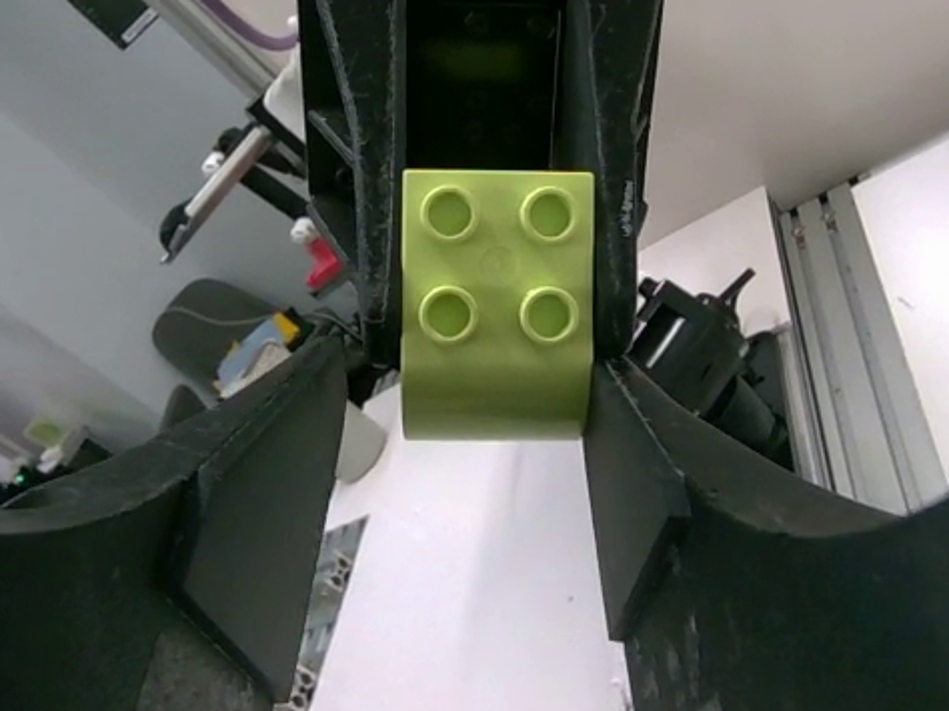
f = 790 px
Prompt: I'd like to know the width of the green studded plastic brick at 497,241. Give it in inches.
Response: Best guess: 1.2 inches.

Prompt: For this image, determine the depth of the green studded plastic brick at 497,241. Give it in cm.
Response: Depth: 12.6 centimeters.

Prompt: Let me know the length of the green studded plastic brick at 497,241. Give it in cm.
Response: Estimated 4.4 centimeters.

